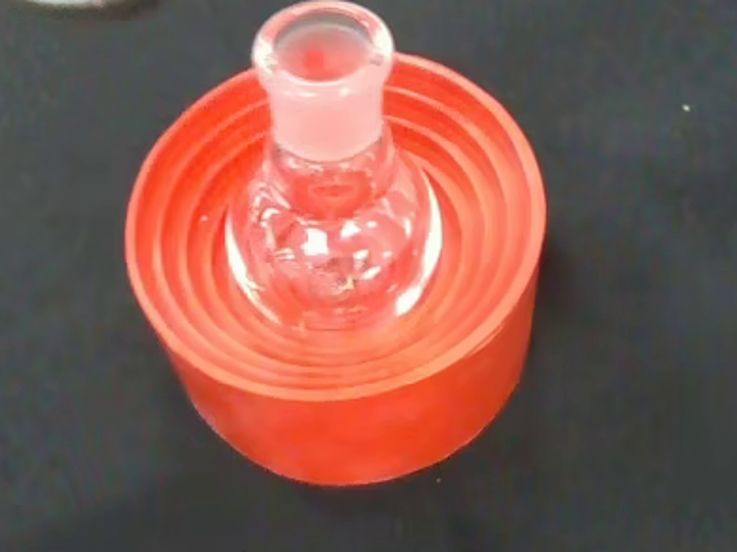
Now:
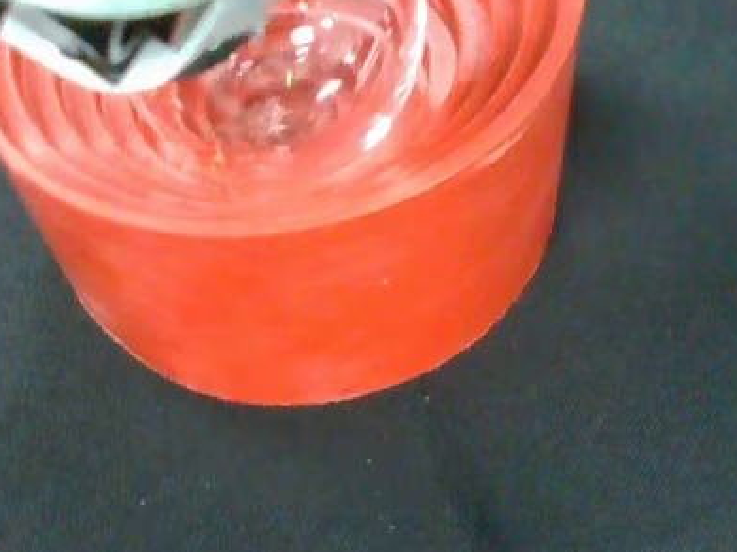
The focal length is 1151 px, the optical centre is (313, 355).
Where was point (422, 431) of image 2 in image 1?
[436, 505]
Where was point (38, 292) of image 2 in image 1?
[165, 399]
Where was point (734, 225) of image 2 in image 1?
[654, 355]
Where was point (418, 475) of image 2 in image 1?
[434, 536]
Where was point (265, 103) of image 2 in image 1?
[329, 291]
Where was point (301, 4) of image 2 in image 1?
[355, 234]
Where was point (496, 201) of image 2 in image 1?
[484, 365]
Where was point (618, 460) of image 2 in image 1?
[569, 526]
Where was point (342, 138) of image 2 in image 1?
[381, 313]
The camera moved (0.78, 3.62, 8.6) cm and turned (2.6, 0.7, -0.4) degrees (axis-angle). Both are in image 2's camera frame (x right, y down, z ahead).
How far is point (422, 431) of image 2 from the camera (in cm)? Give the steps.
In image 1: (436, 505)
Lens distortion: small
With the camera's turn undone = (436, 505) rotated by (-2.6, -0.7, 0.4) degrees = (421, 559)
Parallax in y = 559 - 431 = 128 px
Pixels from centre = 559 - 355 = 204 px
Depth = (focal length * move down - pixels from centre * move ahead) / parallax = (1151 * 3.62 - 204 * 8.6) / 128 = (4166.62 - 1754.4) / 128 = 2412.22 / 128 = 18.8 cm
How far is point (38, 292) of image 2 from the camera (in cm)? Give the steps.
In image 1: (165, 399)
Lens distortion: small
With the camera's turn undone = (165, 399) rotated by (-2.6, -0.7, 0.4) degrees = (150, 450)
Parallax in y = 450 - 292 = 158 px
Pixels from centre = 450 - 355 = 95 px
Depth = (focal length * move down - pixels from centre * move ahead) / parallax = (1151 * 3.62 - 95 * 8.6) / 158 = (4166.62 - 817) / 158 = 3349.62 / 158 = 21.2 cm
